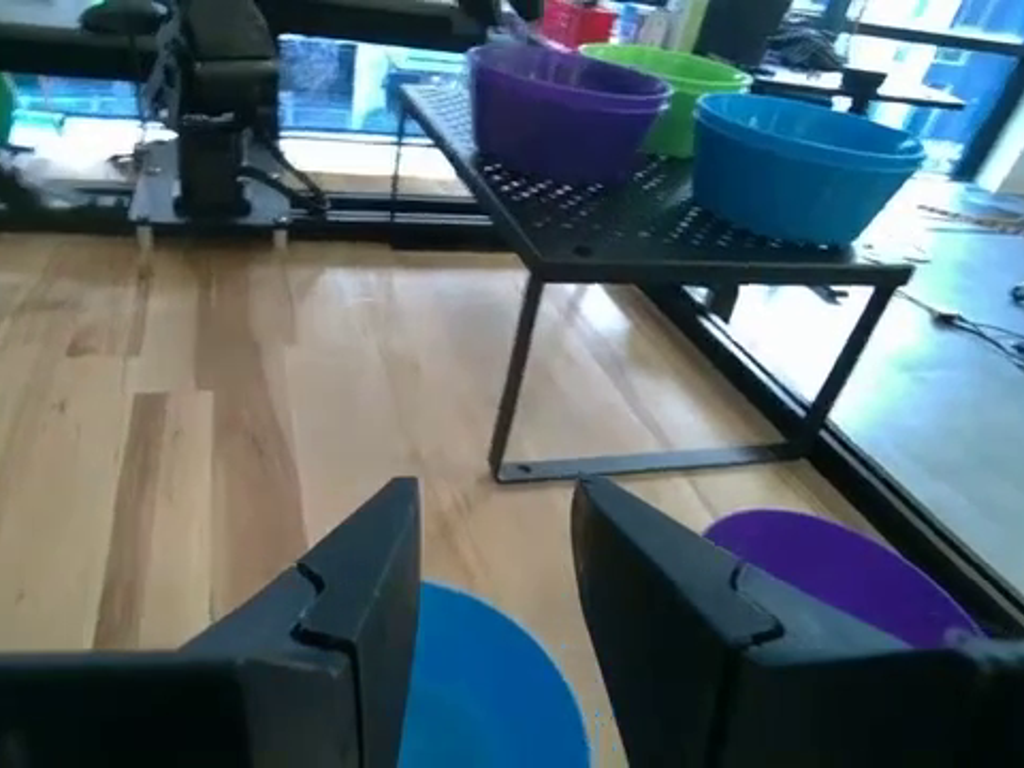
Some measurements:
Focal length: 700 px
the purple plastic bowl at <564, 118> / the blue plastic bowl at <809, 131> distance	16.3 centimeters
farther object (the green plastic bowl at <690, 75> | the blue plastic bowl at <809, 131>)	The green plastic bowl
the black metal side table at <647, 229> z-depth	35.3 centimeters
